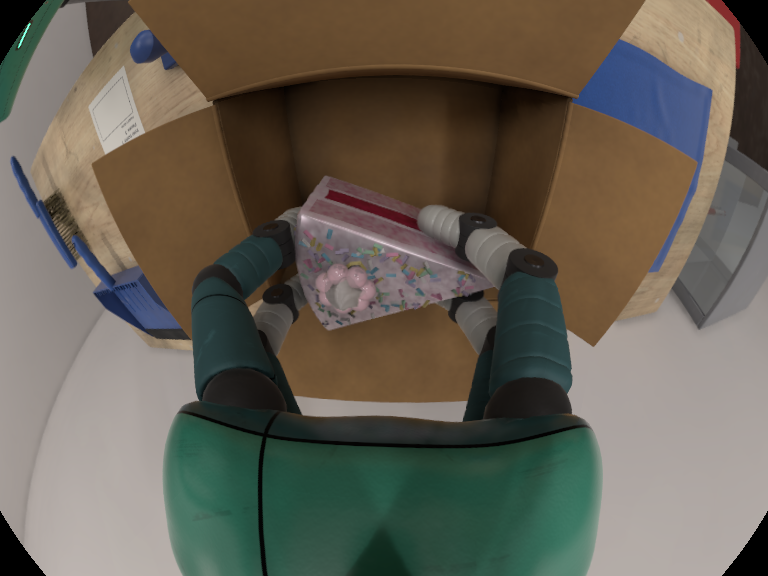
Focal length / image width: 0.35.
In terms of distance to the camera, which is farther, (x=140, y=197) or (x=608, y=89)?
(x=608, y=89)

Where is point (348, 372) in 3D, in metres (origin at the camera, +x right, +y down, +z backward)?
(-0.027, 0.064, -0.195)

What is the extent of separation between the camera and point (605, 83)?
14.1 centimetres

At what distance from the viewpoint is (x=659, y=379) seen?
28.0cm

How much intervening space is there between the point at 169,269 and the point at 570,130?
25.1 cm

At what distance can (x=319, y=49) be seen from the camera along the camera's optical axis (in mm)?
80

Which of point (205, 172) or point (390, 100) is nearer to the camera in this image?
point (205, 172)

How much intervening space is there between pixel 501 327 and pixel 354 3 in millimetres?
121

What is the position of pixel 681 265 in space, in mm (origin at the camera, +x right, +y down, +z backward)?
(567, -43, -279)

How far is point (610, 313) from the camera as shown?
133mm

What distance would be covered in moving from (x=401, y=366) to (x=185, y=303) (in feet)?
0.54

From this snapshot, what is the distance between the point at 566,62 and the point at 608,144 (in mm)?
49

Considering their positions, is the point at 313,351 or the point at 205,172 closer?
the point at 205,172

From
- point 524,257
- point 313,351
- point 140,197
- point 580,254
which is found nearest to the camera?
point 524,257

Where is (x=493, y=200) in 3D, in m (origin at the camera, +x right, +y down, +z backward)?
(0.105, -0.084, -0.233)

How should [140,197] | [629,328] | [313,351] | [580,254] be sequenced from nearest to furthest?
1. [140,197]
2. [580,254]
3. [313,351]
4. [629,328]

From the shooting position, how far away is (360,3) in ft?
0.19

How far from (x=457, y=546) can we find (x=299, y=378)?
0.20 meters

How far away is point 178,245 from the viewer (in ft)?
0.42

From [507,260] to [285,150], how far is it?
0.697ft

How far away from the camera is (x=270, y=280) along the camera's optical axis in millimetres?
198

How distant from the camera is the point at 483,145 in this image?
213 millimetres

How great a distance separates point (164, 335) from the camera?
1.584ft
